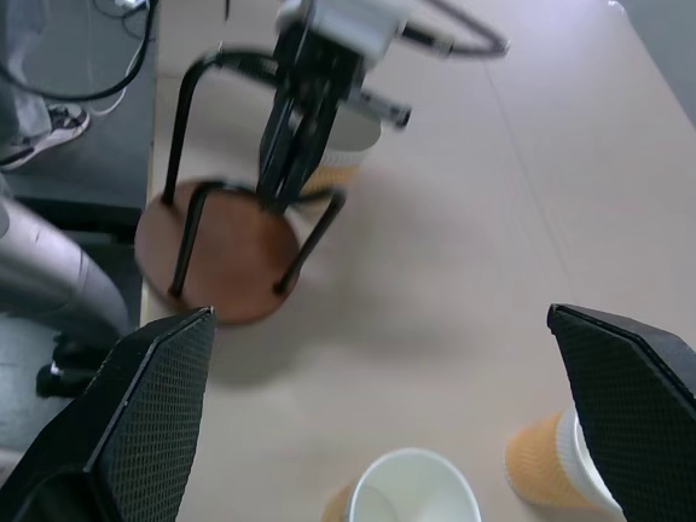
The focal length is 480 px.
Quick one: depth of the spot at pixel column 32, row 352?
A. 1.605 m
B. 0.360 m
C. 0.592 m
D. 0.975 m
Answer: D. 0.975 m
Work out how far the spot at pixel column 154, row 436 is from the camera's viewpoint.
A. 0.068 m
B. 0.149 m
Answer: A. 0.068 m
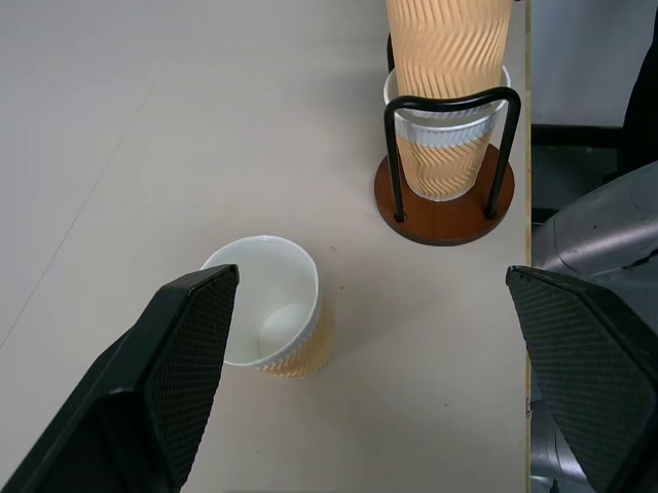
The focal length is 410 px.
Quick one: depth of the spot at pixel column 542, row 387?
A. 0.127 m
B. 0.064 m
C. 0.090 m
D. 0.180 m
Answer: C. 0.090 m
Work out how far the spot at pixel column 450, row 413 is from the camera's viewpoint.
A. 0.248 m
B. 0.430 m
Answer: A. 0.248 m
